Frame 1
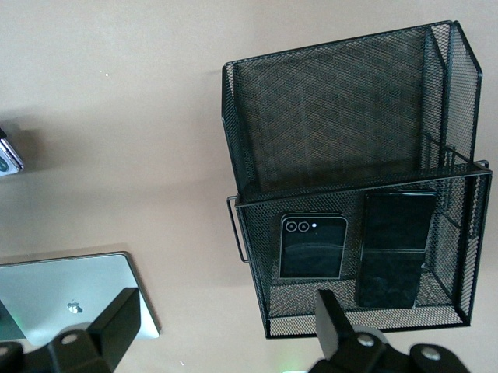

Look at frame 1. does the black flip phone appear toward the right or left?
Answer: right
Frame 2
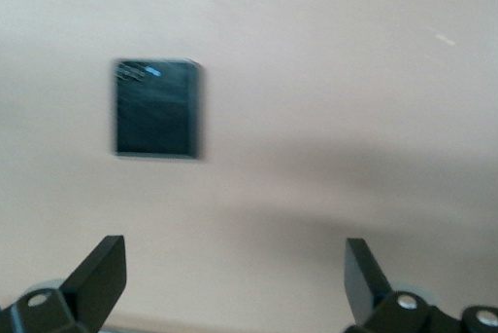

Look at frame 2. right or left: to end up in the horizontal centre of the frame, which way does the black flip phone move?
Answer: right
